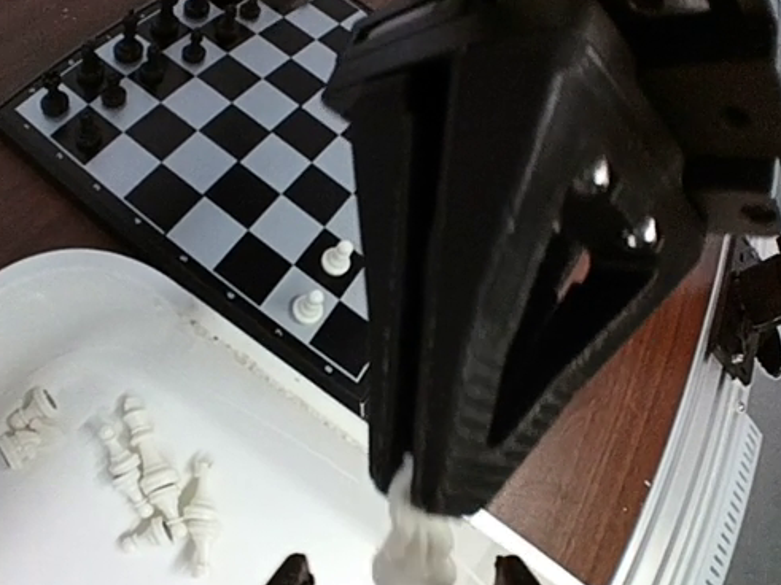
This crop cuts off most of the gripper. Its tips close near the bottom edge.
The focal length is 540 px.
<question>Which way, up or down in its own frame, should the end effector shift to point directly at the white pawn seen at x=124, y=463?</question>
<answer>Down</answer>
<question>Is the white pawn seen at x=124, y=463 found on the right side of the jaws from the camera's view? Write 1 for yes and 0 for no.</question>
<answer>0</answer>
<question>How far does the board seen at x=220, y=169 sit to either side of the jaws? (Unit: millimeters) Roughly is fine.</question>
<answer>Left: 106 mm</answer>
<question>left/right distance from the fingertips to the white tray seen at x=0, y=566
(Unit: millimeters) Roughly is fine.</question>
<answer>Left: 186 mm</answer>
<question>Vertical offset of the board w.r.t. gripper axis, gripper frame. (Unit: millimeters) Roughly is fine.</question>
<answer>Up: 38 mm</answer>
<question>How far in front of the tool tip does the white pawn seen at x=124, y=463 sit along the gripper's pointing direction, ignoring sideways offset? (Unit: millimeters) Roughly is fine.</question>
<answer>101 mm</answer>
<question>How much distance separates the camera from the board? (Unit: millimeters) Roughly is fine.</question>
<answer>287 mm</answer>
